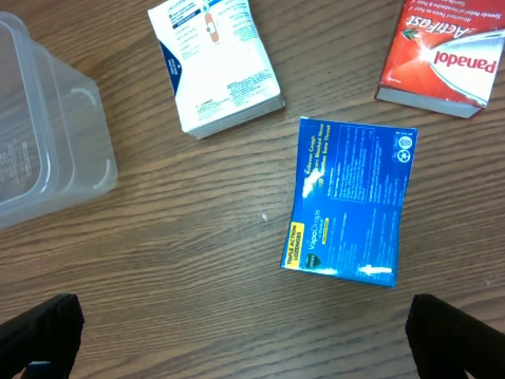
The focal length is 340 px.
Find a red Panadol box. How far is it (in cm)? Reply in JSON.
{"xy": [448, 42], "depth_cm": 23.1}
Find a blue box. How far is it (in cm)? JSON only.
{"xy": [354, 156], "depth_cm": 24.0}
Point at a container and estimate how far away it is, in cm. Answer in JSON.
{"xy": [8, 153], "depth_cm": 34.2}
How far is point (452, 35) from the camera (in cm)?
23.1
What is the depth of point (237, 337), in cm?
28.5
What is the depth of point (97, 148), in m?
0.287
